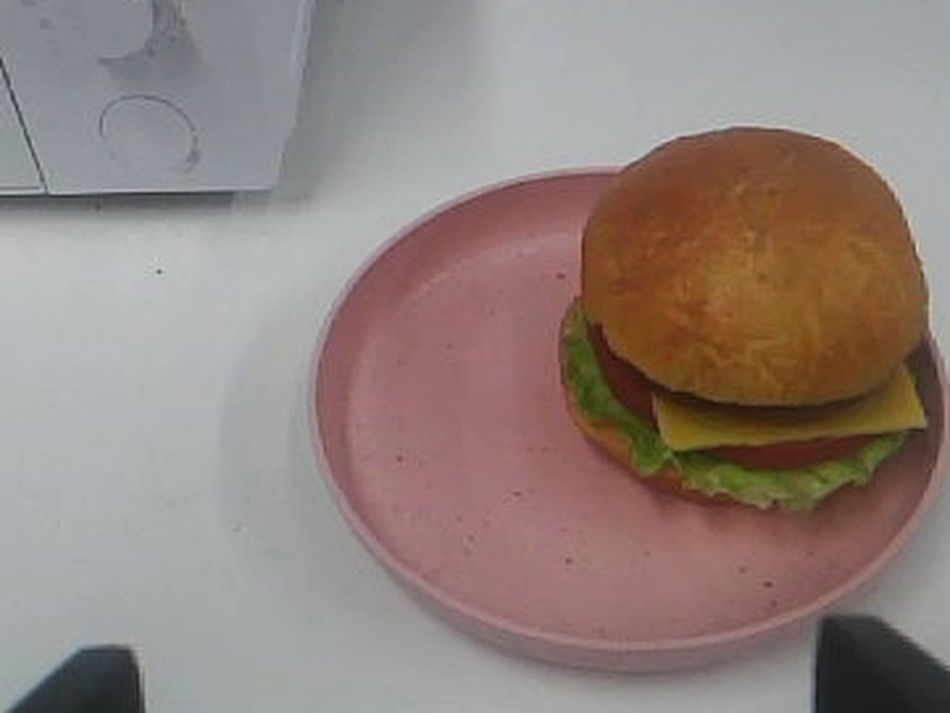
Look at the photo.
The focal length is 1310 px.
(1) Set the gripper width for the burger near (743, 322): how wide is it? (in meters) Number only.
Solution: 0.120
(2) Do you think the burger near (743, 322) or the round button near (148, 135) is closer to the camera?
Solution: burger
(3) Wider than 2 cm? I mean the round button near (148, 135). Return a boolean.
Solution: True
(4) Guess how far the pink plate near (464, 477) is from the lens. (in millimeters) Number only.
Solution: 450
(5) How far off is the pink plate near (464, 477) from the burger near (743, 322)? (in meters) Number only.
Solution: 0.118
